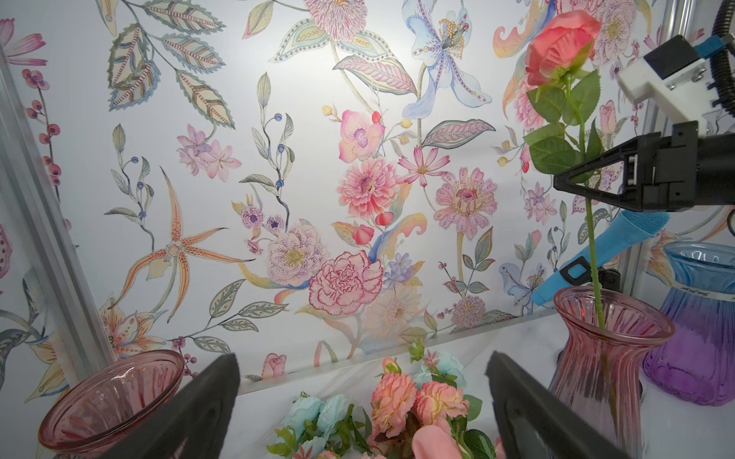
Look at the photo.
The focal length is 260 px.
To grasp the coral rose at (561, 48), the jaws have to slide right.
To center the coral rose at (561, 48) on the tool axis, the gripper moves 7.3in right and 4.6in up.
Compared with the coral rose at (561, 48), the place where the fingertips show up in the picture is lower.
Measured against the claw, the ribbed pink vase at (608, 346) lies right.
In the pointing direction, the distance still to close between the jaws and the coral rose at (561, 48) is 8.8in.
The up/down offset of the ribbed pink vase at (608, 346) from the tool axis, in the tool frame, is 5.4in down.
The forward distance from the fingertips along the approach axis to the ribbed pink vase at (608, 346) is 4.7in.
